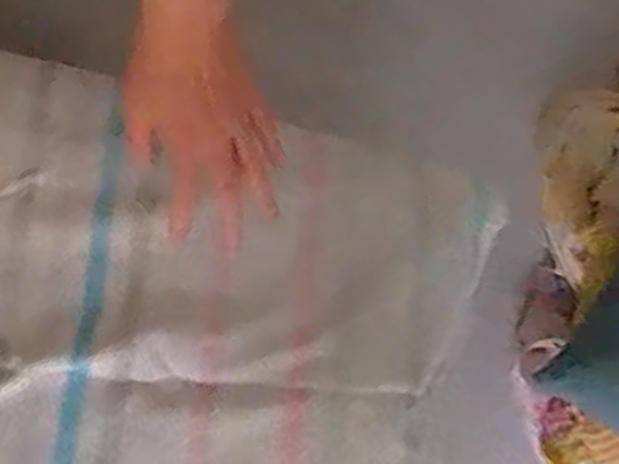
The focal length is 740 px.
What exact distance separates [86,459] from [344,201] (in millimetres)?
301

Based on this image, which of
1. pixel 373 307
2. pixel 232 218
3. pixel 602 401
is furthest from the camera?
pixel 602 401

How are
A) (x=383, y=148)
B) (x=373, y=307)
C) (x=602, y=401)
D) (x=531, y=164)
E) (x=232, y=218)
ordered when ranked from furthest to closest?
(x=531, y=164)
(x=602, y=401)
(x=383, y=148)
(x=373, y=307)
(x=232, y=218)

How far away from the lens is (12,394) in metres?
0.586

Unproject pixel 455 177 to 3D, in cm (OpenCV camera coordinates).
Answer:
(12.8, -5.3, 71.6)

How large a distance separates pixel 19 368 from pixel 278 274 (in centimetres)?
22.4

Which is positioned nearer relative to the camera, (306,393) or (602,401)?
(306,393)

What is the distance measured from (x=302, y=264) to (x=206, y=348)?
0.342 feet

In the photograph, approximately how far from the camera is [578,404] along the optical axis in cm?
112.8

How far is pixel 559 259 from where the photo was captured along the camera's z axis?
1.225 meters

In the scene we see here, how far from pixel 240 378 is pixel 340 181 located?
0.194 metres

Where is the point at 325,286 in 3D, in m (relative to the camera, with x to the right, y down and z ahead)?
(0.010, 0.042, 0.631)

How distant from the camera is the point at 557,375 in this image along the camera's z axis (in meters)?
1.161

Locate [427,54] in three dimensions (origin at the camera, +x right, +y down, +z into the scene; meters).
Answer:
(0.216, -0.334, 1.418)

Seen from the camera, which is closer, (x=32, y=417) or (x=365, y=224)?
(x=32, y=417)

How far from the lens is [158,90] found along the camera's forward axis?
49.9 cm

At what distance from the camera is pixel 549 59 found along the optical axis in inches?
53.08

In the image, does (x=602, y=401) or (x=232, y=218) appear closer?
(x=232, y=218)

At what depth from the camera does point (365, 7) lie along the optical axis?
58.07 inches

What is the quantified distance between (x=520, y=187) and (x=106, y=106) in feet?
2.710

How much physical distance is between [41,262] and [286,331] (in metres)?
0.208

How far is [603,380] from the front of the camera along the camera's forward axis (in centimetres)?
112.4

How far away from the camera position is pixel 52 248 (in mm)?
602
